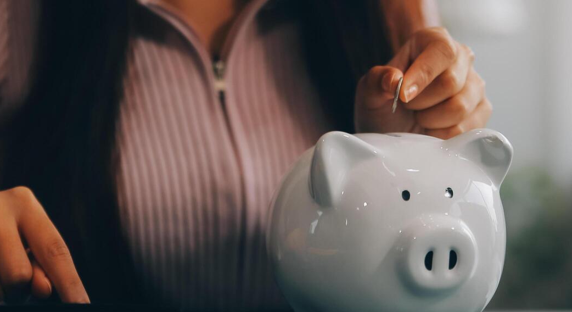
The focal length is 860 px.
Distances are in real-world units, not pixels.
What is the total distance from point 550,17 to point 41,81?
281cm

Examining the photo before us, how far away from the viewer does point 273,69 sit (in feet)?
3.12

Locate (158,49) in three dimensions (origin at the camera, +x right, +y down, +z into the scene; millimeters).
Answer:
(-135, -114, 913)

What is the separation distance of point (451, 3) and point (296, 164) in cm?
142

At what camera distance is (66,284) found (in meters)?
0.52

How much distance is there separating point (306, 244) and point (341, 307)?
0.13 ft

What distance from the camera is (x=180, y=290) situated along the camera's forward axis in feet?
2.89

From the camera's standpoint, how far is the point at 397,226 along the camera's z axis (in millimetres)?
456

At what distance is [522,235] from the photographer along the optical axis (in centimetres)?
305

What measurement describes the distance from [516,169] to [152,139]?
8.22ft

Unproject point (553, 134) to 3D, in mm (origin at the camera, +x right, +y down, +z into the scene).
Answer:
(1018, -83, 3316)

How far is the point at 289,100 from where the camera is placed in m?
0.95

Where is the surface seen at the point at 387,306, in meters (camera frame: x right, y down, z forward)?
(0.05, 0.08, 0.47)

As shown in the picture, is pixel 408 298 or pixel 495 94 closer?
pixel 408 298

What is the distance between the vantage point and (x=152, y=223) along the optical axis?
2.82ft

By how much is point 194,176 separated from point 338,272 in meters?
0.43

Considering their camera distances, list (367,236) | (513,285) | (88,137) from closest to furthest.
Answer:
(367,236) < (88,137) < (513,285)

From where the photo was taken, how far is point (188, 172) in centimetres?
88

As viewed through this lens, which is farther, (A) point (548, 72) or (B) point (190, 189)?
(A) point (548, 72)

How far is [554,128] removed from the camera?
3.31 m

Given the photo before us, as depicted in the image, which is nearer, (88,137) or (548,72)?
(88,137)

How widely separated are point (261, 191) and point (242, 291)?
0.10 m

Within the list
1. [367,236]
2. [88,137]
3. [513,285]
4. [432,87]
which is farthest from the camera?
[513,285]
